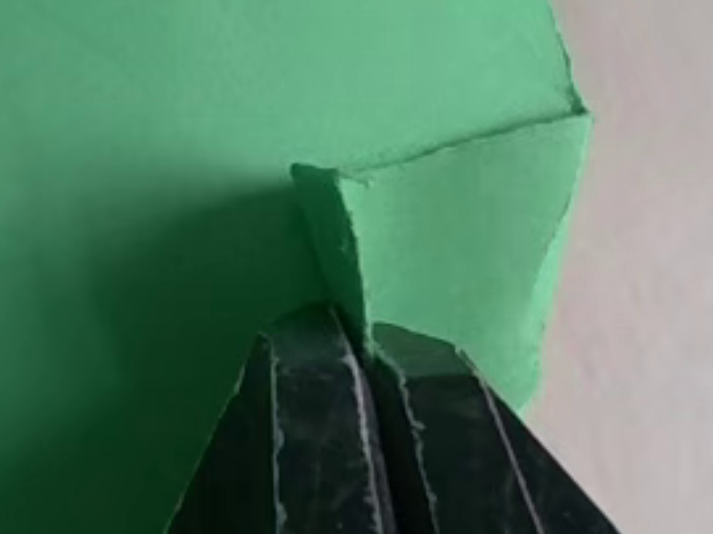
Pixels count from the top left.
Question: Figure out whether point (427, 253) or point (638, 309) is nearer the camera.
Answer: point (427, 253)

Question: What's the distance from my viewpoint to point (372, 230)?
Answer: approximately 10.6 cm

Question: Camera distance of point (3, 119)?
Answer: approximately 10.1 cm

